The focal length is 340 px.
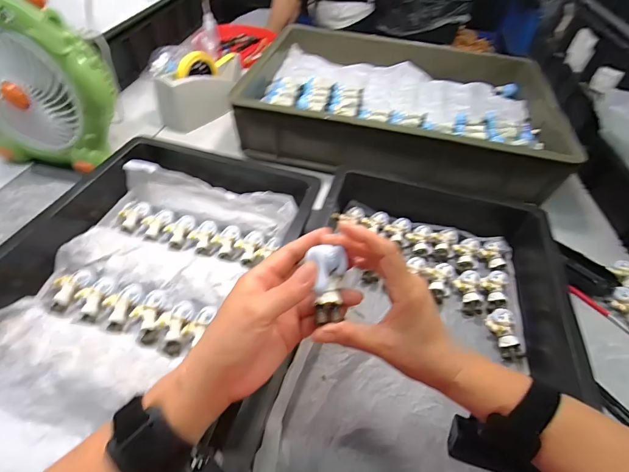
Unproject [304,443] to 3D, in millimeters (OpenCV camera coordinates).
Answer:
(-10, 209, 345)

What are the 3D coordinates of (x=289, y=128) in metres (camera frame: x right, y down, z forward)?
(-0.044, -0.190, 0.604)

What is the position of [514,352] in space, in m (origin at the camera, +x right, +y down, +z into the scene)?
(0.246, 0.144, 0.422)

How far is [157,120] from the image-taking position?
710 mm

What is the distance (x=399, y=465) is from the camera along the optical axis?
1.120 ft

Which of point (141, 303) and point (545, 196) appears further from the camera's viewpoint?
point (545, 196)

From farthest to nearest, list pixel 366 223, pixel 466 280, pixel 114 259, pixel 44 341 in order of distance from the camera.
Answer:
1. pixel 366 223
2. pixel 466 280
3. pixel 114 259
4. pixel 44 341

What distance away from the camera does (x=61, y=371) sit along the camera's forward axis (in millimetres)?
345

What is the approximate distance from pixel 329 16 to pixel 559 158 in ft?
3.00

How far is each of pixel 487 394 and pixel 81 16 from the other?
1279 millimetres

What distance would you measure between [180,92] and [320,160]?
294mm

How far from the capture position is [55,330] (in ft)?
1.20

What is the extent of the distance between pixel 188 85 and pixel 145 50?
0.28m

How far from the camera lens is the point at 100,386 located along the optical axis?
0.33 metres

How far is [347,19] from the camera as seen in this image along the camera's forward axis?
113.3 cm

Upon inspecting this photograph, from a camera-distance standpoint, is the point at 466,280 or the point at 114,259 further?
the point at 466,280

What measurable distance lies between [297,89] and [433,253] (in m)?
0.42

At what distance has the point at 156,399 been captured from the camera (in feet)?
0.71

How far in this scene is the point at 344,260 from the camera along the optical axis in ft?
0.91

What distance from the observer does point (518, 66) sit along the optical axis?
29.52 inches

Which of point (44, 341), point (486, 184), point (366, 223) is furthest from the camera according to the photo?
point (486, 184)

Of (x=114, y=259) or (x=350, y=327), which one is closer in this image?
(x=350, y=327)

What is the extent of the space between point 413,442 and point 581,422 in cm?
15.9
